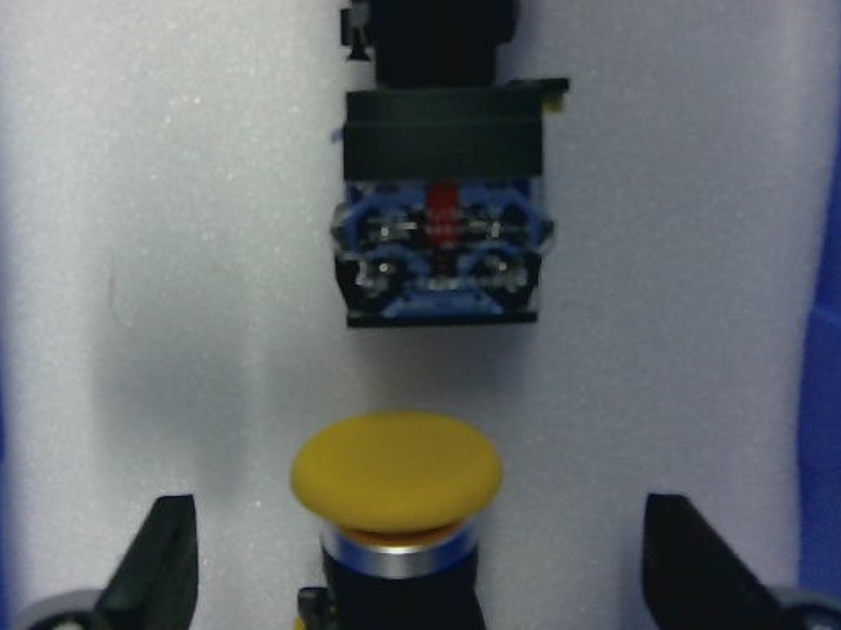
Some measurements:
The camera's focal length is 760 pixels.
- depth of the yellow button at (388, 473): 136 millimetres
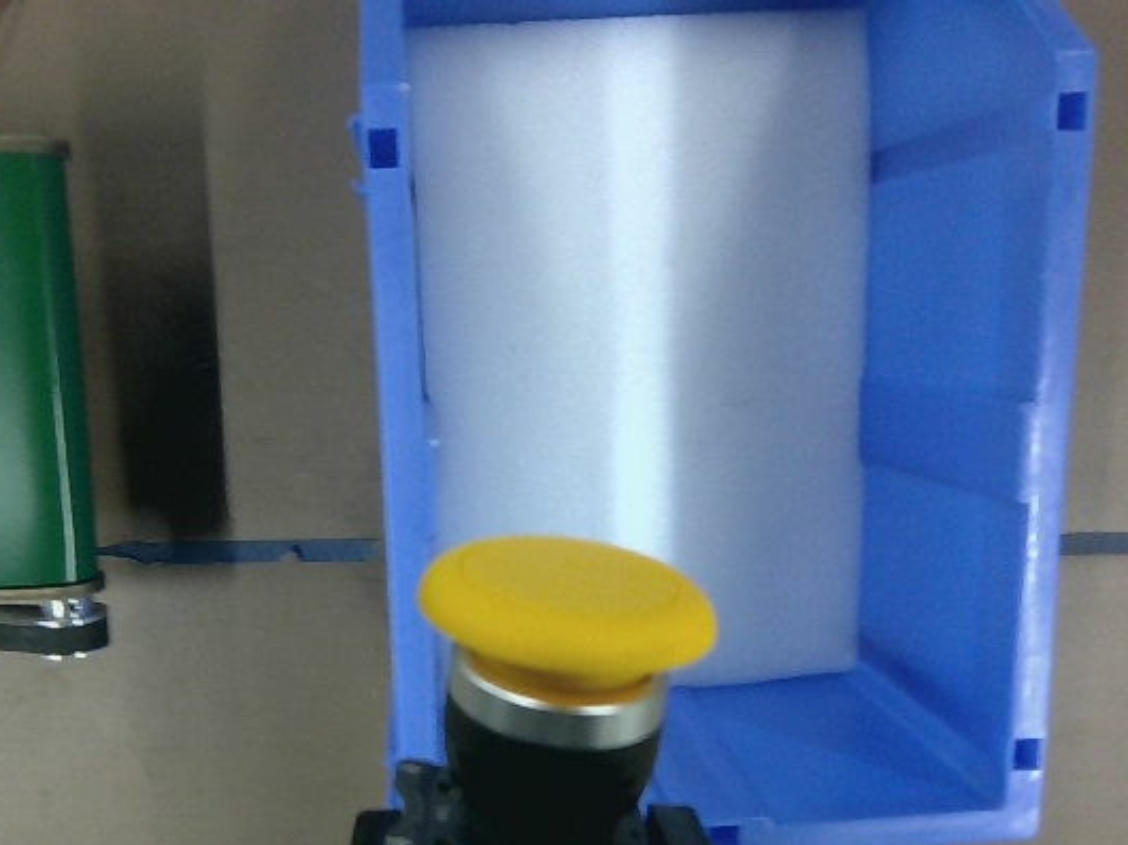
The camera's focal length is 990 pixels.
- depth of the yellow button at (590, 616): 134 millimetres
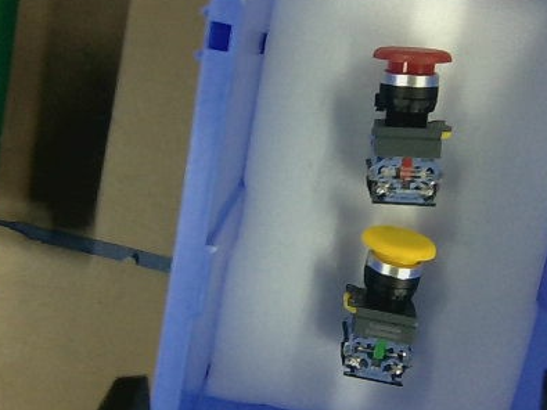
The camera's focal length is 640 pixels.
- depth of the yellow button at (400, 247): 329 millimetres
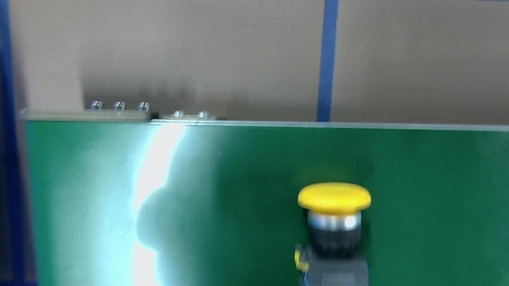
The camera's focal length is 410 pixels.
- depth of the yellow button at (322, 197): 239 millimetres
